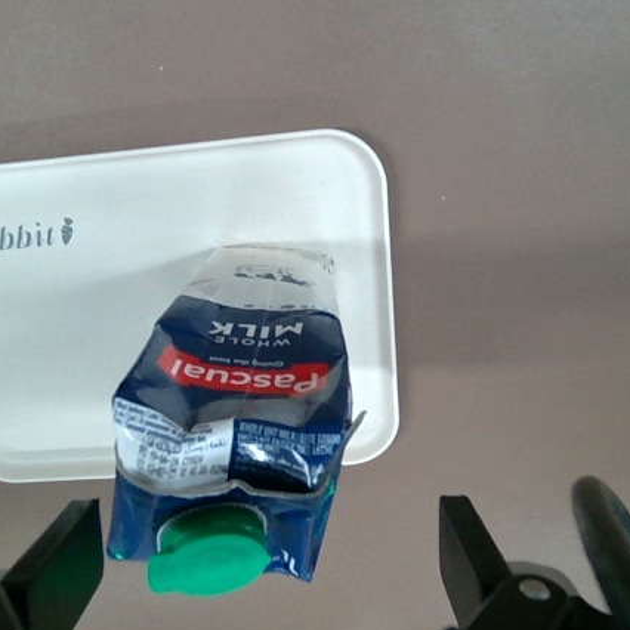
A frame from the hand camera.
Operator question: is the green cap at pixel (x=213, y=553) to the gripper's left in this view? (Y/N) Y
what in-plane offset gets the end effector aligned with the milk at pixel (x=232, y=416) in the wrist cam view Left 1.1 cm, up 2.5 cm
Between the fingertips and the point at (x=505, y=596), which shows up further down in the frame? The point at (x=505, y=596)
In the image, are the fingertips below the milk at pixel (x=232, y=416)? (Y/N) Y
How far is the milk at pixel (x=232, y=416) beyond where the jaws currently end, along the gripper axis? 0.6 cm
